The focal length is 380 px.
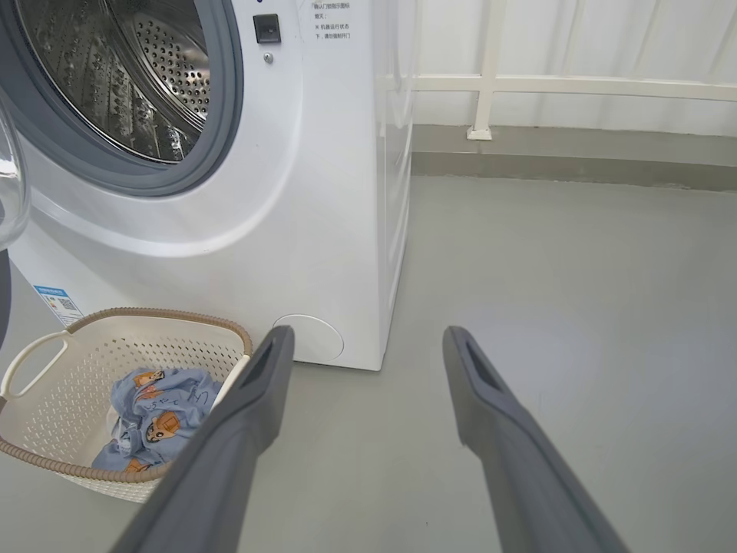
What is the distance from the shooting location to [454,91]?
101.9 centimetres

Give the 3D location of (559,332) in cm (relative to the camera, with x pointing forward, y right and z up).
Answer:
(63.5, 31.4, -9.2)

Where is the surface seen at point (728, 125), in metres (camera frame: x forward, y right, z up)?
(1.043, 1.003, 0.421)

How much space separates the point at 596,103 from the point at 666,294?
25.80 inches

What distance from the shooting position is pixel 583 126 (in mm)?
1120

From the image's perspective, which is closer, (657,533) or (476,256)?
(657,533)

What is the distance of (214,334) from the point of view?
51.0 centimetres

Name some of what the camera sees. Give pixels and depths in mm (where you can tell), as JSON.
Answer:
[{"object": "basket", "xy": [118, 469]}, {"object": "low kerb", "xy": [594, 157], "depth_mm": 974}]

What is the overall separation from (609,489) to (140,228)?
2.148 ft

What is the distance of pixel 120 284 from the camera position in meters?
0.529

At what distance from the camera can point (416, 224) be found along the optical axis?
89.0 cm

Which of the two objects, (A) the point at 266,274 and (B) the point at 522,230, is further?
(B) the point at 522,230

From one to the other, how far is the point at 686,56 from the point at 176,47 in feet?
3.767

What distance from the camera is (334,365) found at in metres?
0.598

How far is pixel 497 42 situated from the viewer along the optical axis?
92.6cm

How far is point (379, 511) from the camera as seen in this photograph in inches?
17.20

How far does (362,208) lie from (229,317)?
10.95 inches

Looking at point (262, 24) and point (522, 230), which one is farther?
point (522, 230)
